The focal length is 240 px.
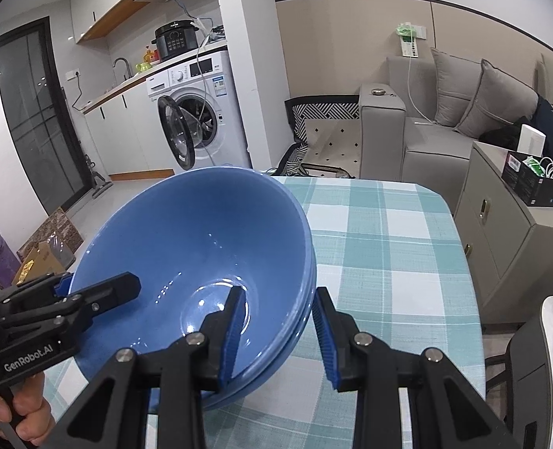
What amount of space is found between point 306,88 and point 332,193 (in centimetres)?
136.9

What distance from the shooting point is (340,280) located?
323mm

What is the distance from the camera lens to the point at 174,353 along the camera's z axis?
0.066 metres

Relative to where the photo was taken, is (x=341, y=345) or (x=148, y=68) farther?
(x=148, y=68)

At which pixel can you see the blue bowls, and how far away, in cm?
(202, 244), 20.1 cm

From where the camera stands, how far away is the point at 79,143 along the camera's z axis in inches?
67.60

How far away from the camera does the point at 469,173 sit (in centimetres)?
60.6

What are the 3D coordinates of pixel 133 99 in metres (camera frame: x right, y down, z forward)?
(-1.087, -0.959, 1.423)

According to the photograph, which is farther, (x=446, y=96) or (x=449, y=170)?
(x=446, y=96)

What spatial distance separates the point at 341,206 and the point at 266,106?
1.037 metres

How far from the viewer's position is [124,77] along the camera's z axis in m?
1.788

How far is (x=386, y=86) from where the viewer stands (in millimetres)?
1122

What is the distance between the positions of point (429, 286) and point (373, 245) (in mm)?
114

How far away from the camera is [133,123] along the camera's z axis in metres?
1.574

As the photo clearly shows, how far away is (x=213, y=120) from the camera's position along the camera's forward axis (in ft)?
4.172

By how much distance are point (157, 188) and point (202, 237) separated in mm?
57

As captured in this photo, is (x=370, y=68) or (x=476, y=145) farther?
(x=370, y=68)

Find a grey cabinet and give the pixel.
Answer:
[515,237]

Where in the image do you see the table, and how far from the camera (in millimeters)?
[378,244], 362 millimeters

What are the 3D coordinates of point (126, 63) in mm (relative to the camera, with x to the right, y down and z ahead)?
(-1500, -1626, 1652)
